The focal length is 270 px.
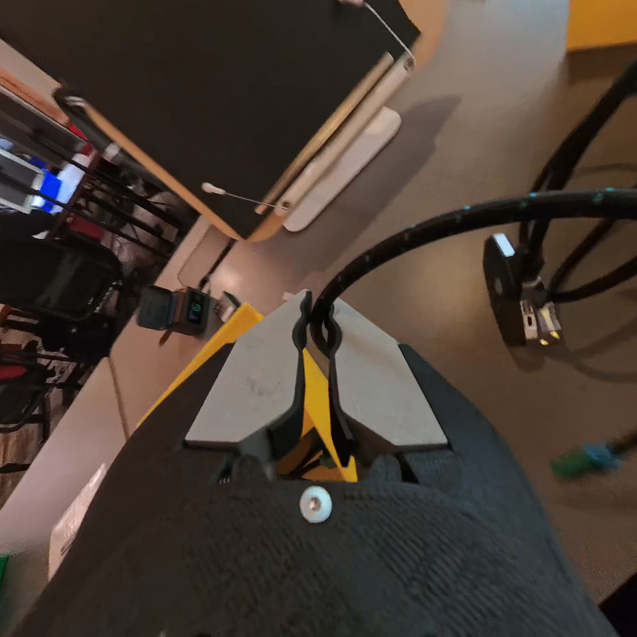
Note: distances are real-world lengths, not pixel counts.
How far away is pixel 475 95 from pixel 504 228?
196 millimetres

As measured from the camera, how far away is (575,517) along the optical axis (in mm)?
189

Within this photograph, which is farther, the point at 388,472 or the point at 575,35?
the point at 575,35

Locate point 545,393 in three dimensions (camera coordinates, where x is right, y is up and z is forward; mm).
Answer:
(183, -61, 216)

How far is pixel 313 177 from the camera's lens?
303 millimetres

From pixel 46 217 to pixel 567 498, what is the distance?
242.1cm

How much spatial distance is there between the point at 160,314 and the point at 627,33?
0.655 metres

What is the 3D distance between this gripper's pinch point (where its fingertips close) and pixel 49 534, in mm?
827

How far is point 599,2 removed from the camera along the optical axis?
0.785 feet

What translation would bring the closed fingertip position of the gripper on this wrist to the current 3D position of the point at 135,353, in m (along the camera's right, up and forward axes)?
(-0.401, -0.092, 0.433)

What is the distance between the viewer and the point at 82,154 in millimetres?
1707

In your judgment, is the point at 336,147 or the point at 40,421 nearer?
the point at 336,147

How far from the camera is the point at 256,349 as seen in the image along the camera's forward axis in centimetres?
9.3

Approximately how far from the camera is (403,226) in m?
0.328

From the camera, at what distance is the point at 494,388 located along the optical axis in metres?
0.234

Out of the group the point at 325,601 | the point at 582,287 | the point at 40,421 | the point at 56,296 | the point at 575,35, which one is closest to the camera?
the point at 325,601

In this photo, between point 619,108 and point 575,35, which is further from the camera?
point 575,35

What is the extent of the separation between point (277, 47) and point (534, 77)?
281 millimetres

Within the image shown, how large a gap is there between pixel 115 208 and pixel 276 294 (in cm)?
247.4

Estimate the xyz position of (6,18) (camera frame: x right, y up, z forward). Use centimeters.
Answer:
(-27.3, 26.2, 23.4)

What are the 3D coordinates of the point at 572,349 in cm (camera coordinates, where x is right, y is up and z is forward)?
(20.4, -2.5, 21.5)

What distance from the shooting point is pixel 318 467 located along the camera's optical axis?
29.5 cm

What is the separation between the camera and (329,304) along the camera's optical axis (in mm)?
113

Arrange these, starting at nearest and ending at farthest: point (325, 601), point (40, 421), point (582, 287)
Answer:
point (325, 601), point (582, 287), point (40, 421)

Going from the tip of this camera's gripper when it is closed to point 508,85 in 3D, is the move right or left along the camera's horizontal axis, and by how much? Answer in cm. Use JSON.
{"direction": "right", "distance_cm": 22.0}

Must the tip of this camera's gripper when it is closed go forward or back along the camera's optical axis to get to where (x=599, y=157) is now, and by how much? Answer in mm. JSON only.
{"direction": "forward", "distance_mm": 90}

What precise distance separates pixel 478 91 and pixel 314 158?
221 mm
